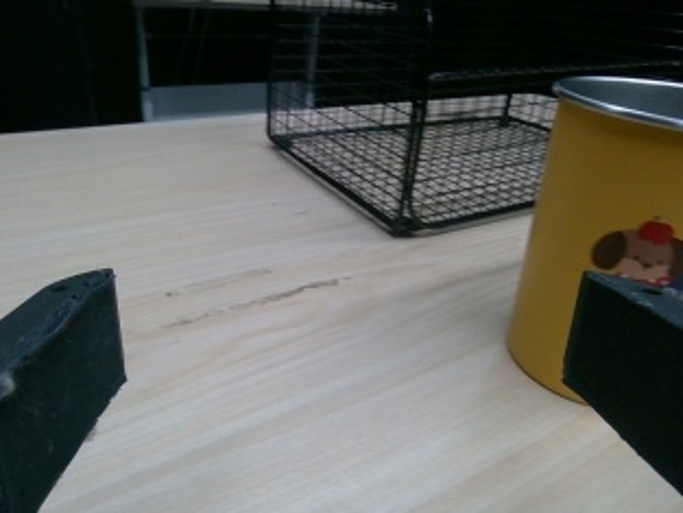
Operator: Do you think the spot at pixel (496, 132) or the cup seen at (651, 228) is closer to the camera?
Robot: The cup seen at (651, 228)
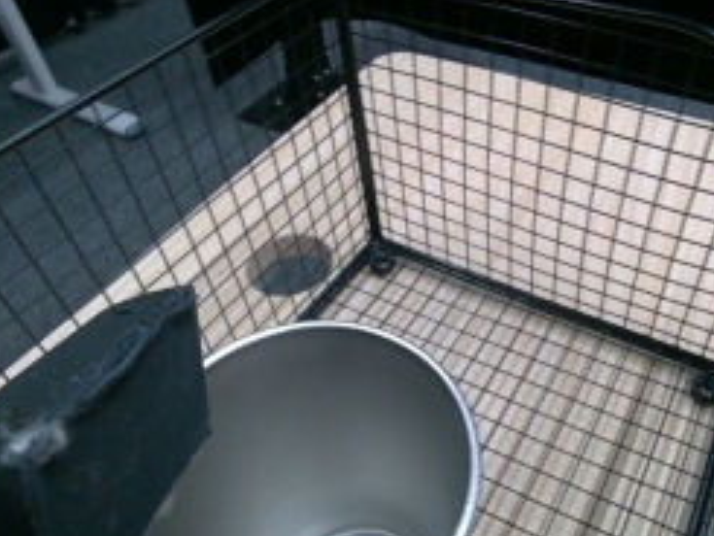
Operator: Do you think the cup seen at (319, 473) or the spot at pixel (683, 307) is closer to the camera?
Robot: The cup seen at (319, 473)
